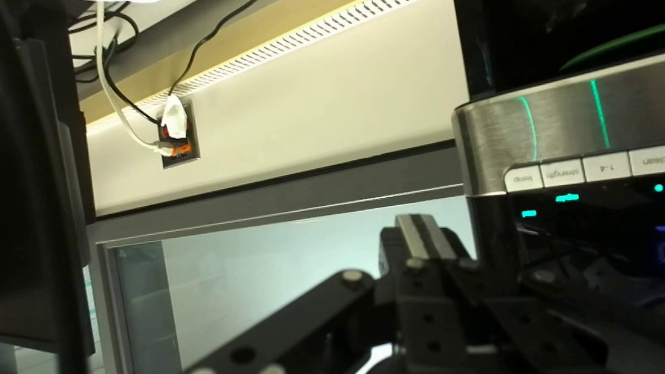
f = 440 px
**Question:** I want to know how far the point at (x=196, y=135) is from the camera. Measure in cm. Round it. Answer in JSON.
**Answer:** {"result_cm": 90}

**Question:** Do you think the point at (x=137, y=159) or the point at (x=284, y=357) is closer to the camera? Answer in JSON.
**Answer:** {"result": "point at (x=284, y=357)"}

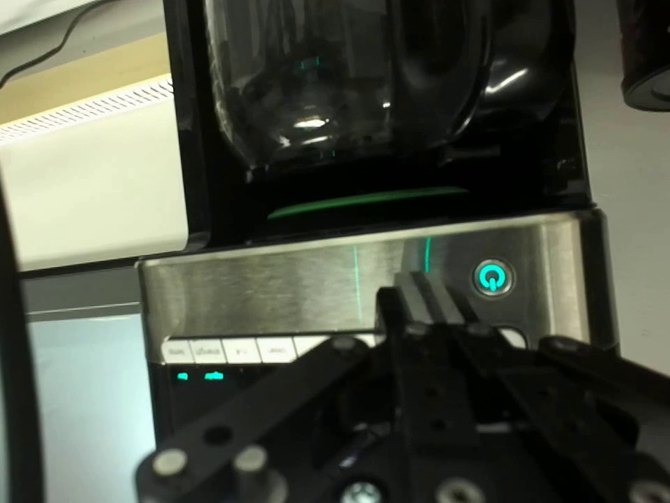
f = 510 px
**Question:** I want to know how far the drip coffee maker at (x=303, y=287) is from the camera. Measure in cm. Round it. Answer in JSON.
**Answer:** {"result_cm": 19}

**Question:** Do you think the point at (x=518, y=228) or the point at (x=98, y=119) is closer to the camera? Answer in JSON.
**Answer:** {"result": "point at (x=518, y=228)"}

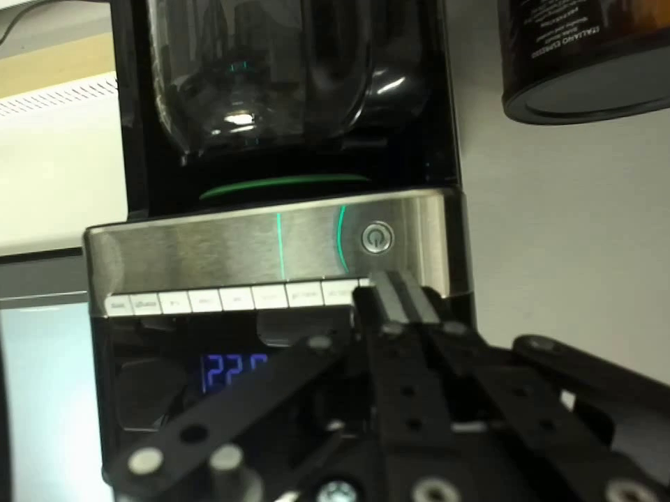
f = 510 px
**Question:** I want to know how far the point at (x=561, y=356) is from the camera. Measure in cm. Round it. Answer in JSON.
**Answer:** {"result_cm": 12}

**Question:** Do you think the point at (x=557, y=458) or the round power button at (x=375, y=237) is closer to the camera? Answer in JSON.
**Answer:** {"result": "point at (x=557, y=458)"}

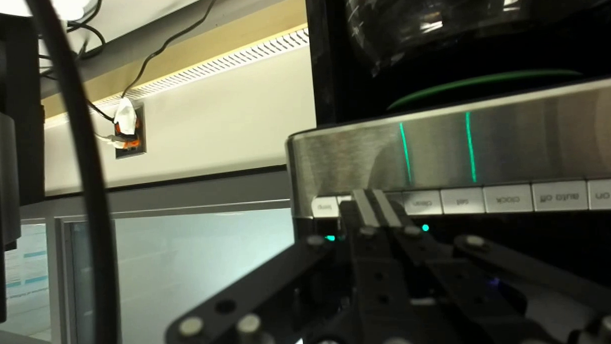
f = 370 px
**Question:** I want to know how far the point at (x=48, y=230) is from the camera. Measure in cm. Round it. Answer in JSON.
**Answer:** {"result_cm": 103}

**Question:** Do you think the point at (x=238, y=182) or the point at (x=155, y=189) is closer to the camera? Answer in JSON.
**Answer:** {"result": "point at (x=238, y=182)"}

